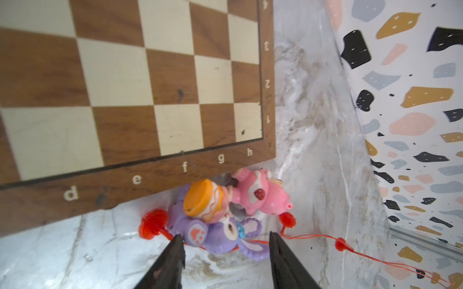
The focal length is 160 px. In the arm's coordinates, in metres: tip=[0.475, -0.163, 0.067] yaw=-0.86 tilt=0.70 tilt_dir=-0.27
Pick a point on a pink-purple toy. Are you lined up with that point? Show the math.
Pink-purple toy: pixel (215, 233)
Spot straight below the gripper: (214, 228)
Gap right in the picture: about 0.000 m
Gap up in the picture: about -0.004 m
Picture right, in the arm's axes = (cos(yaw), sin(yaw)) = (cos(-0.86), sin(-0.86)) = (0.652, -0.758)
Picture up, in the arm's axes = (-sin(yaw), cos(yaw)) = (0.758, 0.652)
Move = gap right * picture right + gap up * picture up = 0.000 * (0.652, -0.758) + (-0.004) * (0.758, 0.652) = (-0.003, -0.003) m
Goal = tip + move = (0.475, -0.163) + (-0.003, -0.003) = (0.472, -0.166) m
Distance to move = sqrt((-0.003)^2 + (-0.003)^2) = 0.004 m
Lined up (within 0.02 m)? 0.004 < 0.02, so yes
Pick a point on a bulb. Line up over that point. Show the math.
Bulb: pixel (152, 224)
Spot straight below the gripper: (214, 228)
Gap right in the picture: about -0.034 m
Gap up in the picture: about 0.002 m
Picture right, in the arm's axes = (cos(yaw), sin(yaw)) = (cos(-0.86), sin(-0.86)) = (0.652, -0.758)
Picture up, in the arm's axes = (-sin(yaw), cos(yaw)) = (0.758, 0.652)
Move = gap right * picture right + gap up * picture up = -0.034 * (0.652, -0.758) + 0.002 * (0.758, 0.652) = (-0.021, 0.027) m
Goal = tip + move = (0.475, -0.163) + (-0.021, 0.027) = (0.454, -0.136) m
Distance to move = sqrt((-0.021)^2 + 0.027^2) = 0.034 m
Lined up before moving (within 0.02 m)? 0.034 >= 0.02, so no
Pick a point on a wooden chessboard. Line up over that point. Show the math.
Wooden chessboard: pixel (125, 88)
Spot straight below the gripper: (214, 228)
Gap right in the picture: about -0.046 m
Gap up in the picture: about 0.079 m
Picture right, in the arm's axes = (cos(yaw), sin(yaw)) = (cos(-0.86), sin(-0.86)) = (0.652, -0.758)
Picture up, in the arm's axes = (-sin(yaw), cos(yaw)) = (0.758, 0.652)
Move = gap right * picture right + gap up * picture up = -0.046 * (0.652, -0.758) + 0.079 * (0.758, 0.652) = (0.030, 0.086) m
Goal = tip + move = (0.475, -0.163) + (0.030, 0.086) = (0.505, -0.077) m
Distance to move = sqrt(0.030^2 + 0.086^2) = 0.091 m
Lined up before moving (within 0.02 m)? 0.091 >= 0.02, so no
